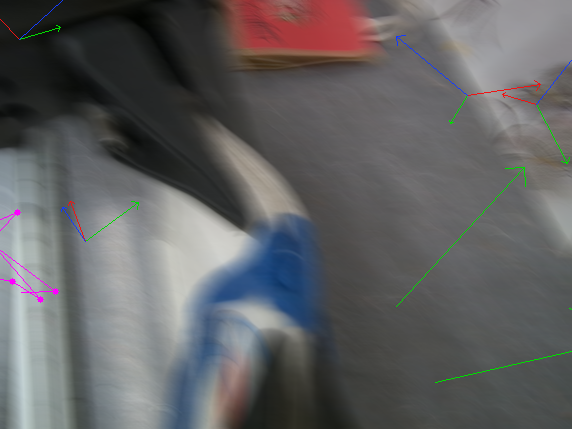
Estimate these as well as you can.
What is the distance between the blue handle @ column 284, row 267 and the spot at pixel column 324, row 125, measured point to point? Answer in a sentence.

The distance of the blue handle @ column 284, row 267 from the spot at pixel column 324, row 125 is about 34.0 cm.

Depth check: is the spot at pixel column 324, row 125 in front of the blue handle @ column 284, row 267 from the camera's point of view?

Nope.

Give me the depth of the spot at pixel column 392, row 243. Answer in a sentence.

By my estimate, the spot at pixel column 392, row 243 is 35.3 cm from the camera.

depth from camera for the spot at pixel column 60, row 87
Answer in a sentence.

From the viewpoint of this photo, the spot at pixel column 60, row 87 is 9.0 cm away.

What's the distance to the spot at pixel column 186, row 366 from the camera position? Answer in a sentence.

The photo places the spot at pixel column 186, row 366 at a depth of 18.3 cm.

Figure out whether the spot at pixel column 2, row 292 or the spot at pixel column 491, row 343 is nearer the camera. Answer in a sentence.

Out of the spot at pixel column 491, row 343 and the spot at pixel column 2, row 292, closest to the camera is the spot at pixel column 2, row 292.

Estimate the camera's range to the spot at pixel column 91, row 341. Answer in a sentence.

The z-distance from the camera to the spot at pixel column 91, row 341 is 24.8 cm.

